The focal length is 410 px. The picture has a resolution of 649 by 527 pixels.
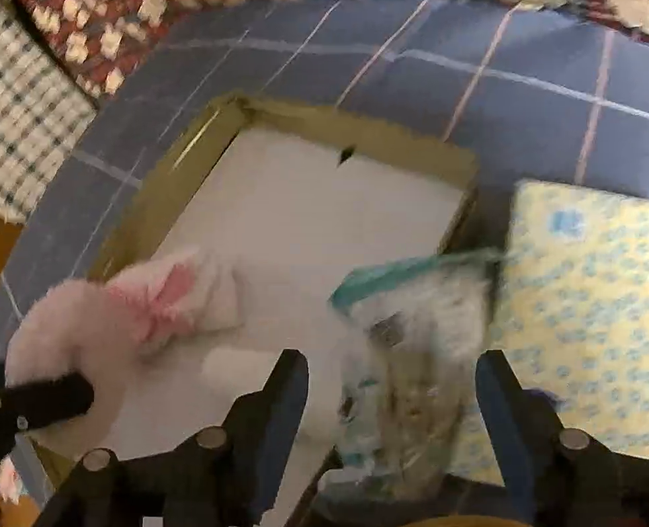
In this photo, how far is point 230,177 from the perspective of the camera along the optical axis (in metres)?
0.282

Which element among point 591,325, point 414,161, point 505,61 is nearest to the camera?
point 591,325

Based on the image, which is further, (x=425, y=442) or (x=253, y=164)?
(x=253, y=164)

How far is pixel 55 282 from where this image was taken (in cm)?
33.5

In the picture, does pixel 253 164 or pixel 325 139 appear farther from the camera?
pixel 253 164

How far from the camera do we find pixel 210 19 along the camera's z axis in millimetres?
456

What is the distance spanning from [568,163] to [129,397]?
1.040 ft

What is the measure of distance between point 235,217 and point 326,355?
11.5cm

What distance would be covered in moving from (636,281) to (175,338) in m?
0.246

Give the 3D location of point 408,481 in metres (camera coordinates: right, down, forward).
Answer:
(0.028, 0.080, 0.132)

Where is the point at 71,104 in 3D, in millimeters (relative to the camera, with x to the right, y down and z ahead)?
(-623, -365, 785)

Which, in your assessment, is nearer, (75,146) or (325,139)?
(325,139)

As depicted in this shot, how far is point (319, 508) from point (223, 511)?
99mm

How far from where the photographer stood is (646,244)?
12.4 centimetres

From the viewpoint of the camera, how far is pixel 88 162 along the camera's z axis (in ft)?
1.317

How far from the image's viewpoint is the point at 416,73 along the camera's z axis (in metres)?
0.278

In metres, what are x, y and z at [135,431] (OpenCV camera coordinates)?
(-0.126, 0.107, 0.228)

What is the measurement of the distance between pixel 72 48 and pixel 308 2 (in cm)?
63.8

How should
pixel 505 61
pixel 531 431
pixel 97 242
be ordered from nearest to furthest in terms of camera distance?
pixel 531 431, pixel 505 61, pixel 97 242

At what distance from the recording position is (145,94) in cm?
41.8

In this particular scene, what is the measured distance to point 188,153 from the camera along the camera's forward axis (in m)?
0.269

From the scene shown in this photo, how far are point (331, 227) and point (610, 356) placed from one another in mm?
163

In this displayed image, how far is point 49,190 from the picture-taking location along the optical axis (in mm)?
421
